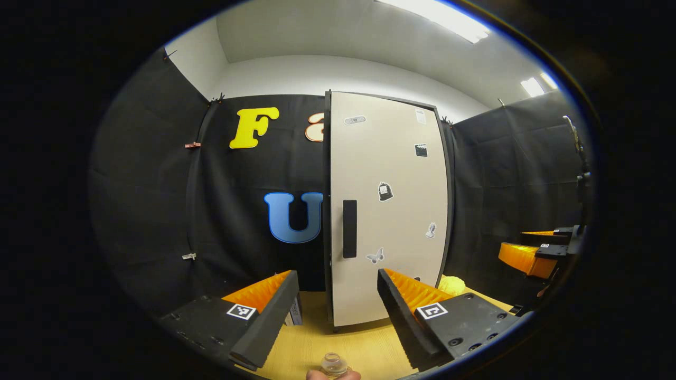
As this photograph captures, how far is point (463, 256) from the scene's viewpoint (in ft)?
3.21

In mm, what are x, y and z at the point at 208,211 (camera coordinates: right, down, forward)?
(-705, 120, 732)

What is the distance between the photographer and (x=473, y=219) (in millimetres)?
988

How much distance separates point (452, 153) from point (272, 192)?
1275mm

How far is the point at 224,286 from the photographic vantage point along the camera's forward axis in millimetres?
712

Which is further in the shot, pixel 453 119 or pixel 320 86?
pixel 453 119

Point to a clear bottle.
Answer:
[334, 364]

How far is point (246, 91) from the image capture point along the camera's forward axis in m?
0.85

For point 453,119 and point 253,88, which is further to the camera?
point 453,119

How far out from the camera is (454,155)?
1035 millimetres

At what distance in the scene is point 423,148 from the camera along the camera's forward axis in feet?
1.41

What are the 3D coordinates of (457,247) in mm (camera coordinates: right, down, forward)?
(934, 482, 995)

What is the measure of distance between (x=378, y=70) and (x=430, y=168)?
1.29 m

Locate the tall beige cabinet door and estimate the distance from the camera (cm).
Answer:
(391,211), 40.5 cm

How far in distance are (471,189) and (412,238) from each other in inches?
41.29

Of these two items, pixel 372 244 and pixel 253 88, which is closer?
pixel 372 244

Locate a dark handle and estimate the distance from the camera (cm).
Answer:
(350,228), 38.0 cm

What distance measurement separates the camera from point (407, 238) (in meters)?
0.41

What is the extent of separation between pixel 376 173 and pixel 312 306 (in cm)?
75.8

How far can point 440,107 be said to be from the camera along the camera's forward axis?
110.9 centimetres
